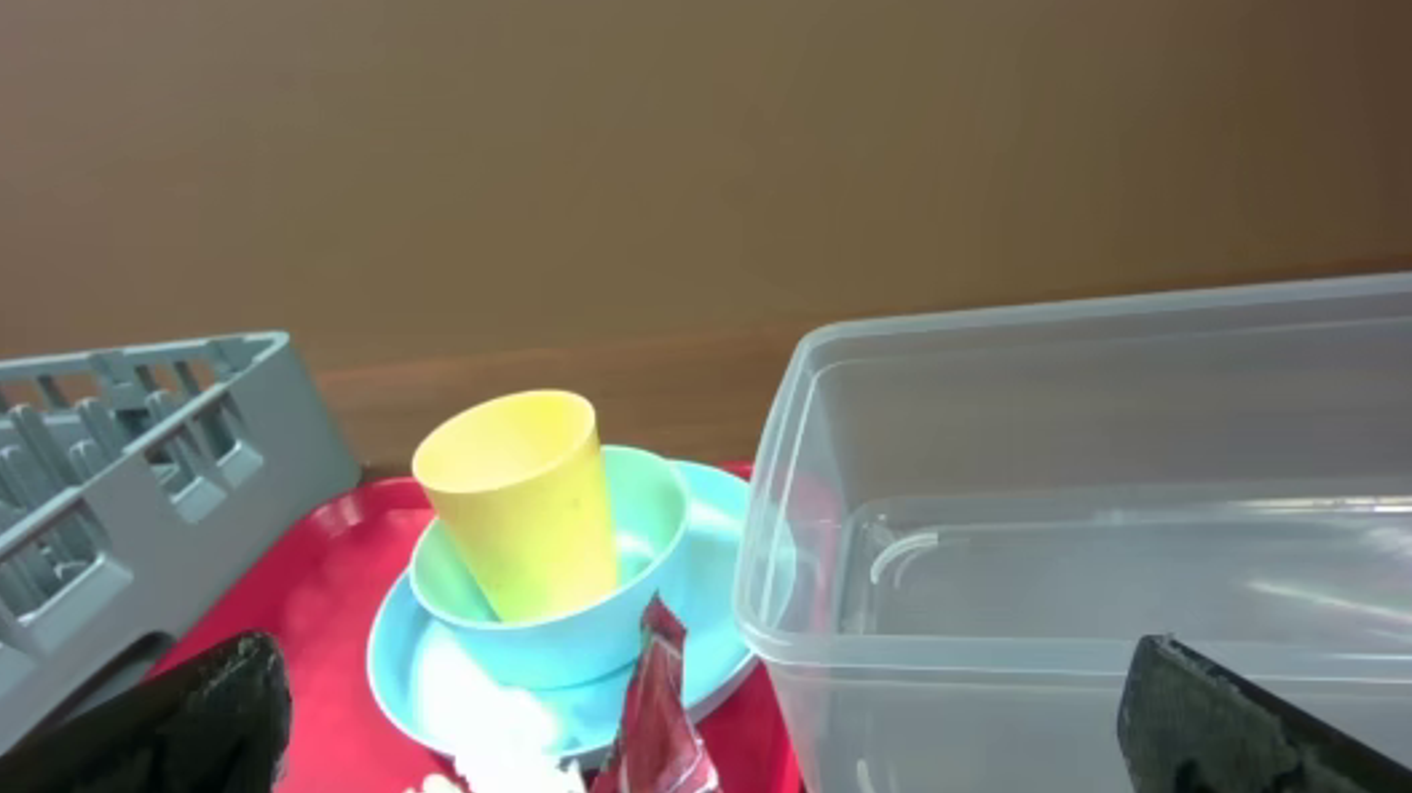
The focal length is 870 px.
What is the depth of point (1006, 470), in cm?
37.6
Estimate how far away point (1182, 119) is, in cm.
53.1
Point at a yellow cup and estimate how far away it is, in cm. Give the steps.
Position in the image: (537, 574)
Edge pixels: (439, 522), (607, 491)
Size in pixels = √((607 - 439)² + (522 - 491)²) = 171 px
True size ≈ 6.5 cm
Distance = focal length · true size / size in pixels = 870 · 6.5 / 171 = 33.1 cm
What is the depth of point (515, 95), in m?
0.590
